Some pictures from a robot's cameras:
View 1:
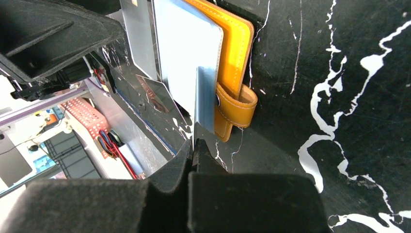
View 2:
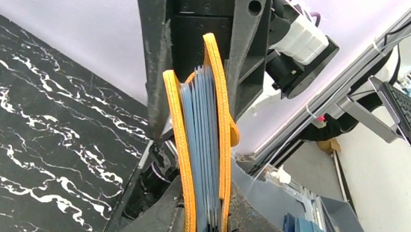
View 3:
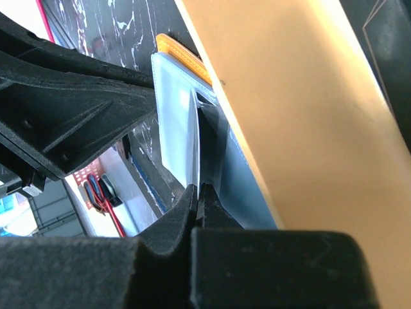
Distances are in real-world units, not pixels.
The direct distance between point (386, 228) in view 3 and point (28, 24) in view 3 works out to 49.8 cm.
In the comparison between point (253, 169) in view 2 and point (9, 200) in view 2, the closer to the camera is point (9, 200) in view 2.
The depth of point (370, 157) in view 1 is 9.8 cm.
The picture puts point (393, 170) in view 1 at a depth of 9.3 cm.
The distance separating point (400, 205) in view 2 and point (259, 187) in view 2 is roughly 229.5 cm.
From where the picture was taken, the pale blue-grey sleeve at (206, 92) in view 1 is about 14.7 cm away.
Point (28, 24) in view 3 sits 40.8 cm from the camera.
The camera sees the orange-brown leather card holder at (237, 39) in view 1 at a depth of 11.5 cm.
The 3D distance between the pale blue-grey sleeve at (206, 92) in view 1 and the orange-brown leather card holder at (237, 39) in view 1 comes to 4.4 cm.
